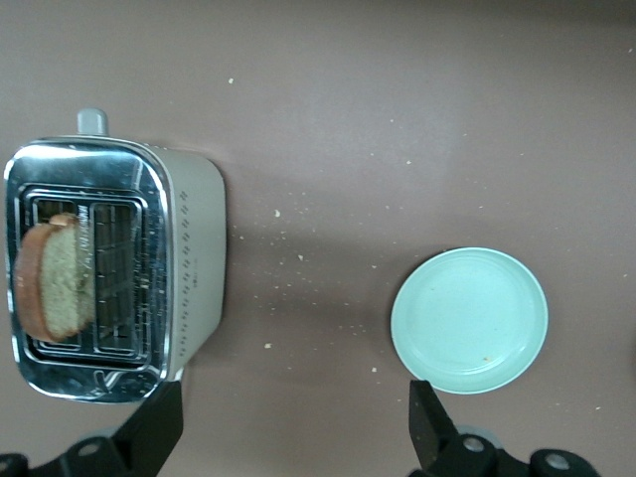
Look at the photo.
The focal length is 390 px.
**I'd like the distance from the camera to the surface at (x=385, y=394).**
Estimated at 54.0 centimeters.

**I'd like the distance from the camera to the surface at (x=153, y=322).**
Estimated at 34.8 centimeters.

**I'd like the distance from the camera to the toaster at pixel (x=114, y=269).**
Estimated at 37.7 centimeters.

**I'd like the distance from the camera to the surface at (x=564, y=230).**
Estimated at 49.1 centimeters.

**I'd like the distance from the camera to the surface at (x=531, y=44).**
Estimated at 46.0 centimeters.

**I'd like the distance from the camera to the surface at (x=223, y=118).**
Estimated at 49.4 centimeters.

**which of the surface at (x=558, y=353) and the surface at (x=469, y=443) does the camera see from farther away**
It's the surface at (x=558, y=353).

